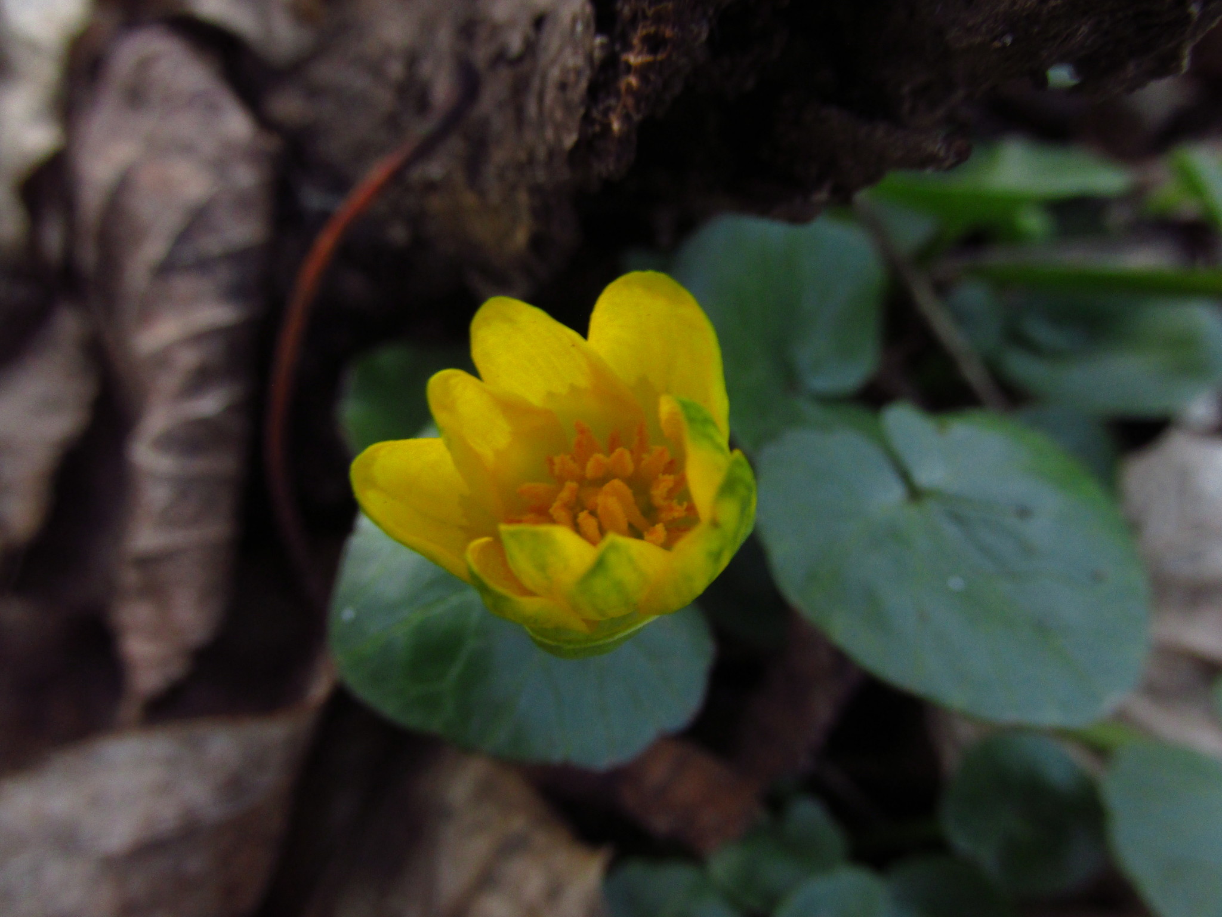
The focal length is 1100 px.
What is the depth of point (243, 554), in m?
0.119
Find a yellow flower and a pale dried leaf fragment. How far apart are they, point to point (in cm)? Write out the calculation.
Yellow flower: pixel (576, 466), depth: about 7.5 cm
Pale dried leaf fragment: pixel (172, 329), depth: about 11.4 cm
Offset in the image plane: about 4.5 cm
Depth offset = 11.4 - 7.5 = 3.9 cm
Total distance = sqrt(offset in the image plane^2 + depth offset^2) = sqrt(4.5^2 + 3.9^2) = 6.0 cm
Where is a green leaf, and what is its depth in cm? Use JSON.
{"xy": [959, 563], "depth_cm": 9.3}
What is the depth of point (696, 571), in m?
0.062
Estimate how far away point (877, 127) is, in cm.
7.7
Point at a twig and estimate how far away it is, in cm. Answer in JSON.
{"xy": [299, 323], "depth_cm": 10.8}
